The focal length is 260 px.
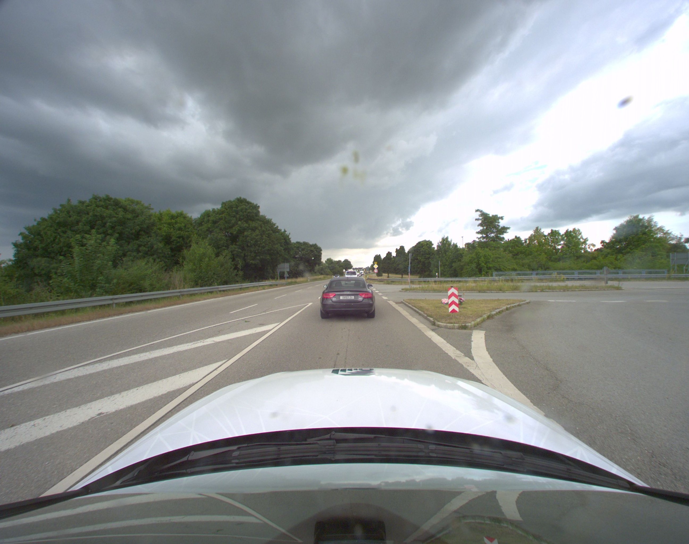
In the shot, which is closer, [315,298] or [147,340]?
[147,340]

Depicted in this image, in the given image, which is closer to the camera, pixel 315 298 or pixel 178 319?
pixel 178 319

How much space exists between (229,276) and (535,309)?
74.4 feet

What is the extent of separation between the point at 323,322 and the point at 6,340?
7774 millimetres

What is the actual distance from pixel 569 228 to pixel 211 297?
2159 inches

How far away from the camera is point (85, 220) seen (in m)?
23.1

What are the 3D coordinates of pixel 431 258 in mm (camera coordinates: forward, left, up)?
(58350, -18693, 2658)

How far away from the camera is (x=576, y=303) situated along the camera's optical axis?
12.1 meters

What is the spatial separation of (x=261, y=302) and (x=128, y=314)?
18.3 feet

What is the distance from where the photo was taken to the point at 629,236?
3633 cm

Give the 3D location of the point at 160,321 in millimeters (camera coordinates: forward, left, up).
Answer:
(8502, 6224, -1665)

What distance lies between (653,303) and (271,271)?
40.9 meters

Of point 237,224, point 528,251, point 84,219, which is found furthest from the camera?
point 528,251

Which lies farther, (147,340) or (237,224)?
(237,224)

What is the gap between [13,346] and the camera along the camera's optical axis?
5.80m

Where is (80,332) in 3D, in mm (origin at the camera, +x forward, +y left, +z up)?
(7065, 7357, -1675)

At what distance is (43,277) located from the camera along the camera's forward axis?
2317 centimetres

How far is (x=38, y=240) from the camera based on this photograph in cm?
2190

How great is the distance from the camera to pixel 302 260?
66.5 m

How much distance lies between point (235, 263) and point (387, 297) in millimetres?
22582

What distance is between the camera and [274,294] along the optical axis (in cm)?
2000

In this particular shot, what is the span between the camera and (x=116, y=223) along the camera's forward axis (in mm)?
24932

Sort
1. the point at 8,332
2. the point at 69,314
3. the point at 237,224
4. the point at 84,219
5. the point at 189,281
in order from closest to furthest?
1. the point at 8,332
2. the point at 69,314
3. the point at 189,281
4. the point at 84,219
5. the point at 237,224
